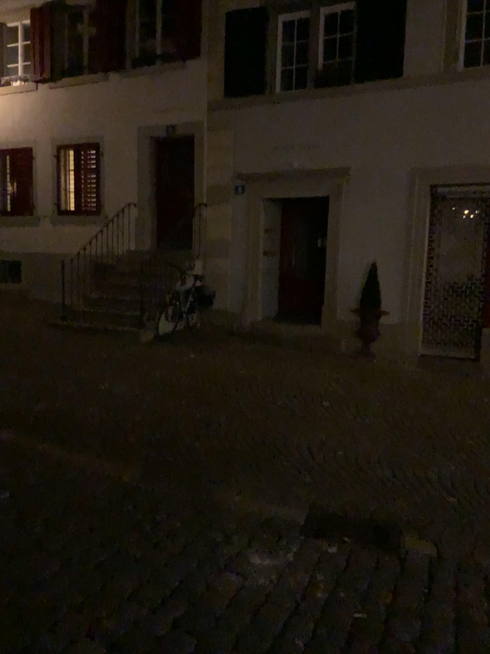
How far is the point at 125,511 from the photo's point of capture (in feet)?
10.1

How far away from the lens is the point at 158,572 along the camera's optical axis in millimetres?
2488

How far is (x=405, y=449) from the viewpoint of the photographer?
181 inches

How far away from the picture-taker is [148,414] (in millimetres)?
4957

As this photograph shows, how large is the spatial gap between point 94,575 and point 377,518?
5.77ft

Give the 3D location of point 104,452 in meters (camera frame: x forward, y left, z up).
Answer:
(3.96, 1.02, -0.96)

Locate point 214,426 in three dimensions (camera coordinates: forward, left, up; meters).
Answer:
(4.78, 0.26, -0.94)

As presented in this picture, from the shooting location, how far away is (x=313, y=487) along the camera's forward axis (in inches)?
146

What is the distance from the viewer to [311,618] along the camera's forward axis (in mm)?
2273

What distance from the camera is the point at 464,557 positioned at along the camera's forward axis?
2.98 metres

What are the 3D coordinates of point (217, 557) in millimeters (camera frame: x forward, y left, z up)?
(2693, 134, -1174)

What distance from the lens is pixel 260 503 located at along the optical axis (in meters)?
3.37

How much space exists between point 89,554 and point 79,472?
1.05 m

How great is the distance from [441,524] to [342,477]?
2.54 ft

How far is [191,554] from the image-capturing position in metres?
2.69
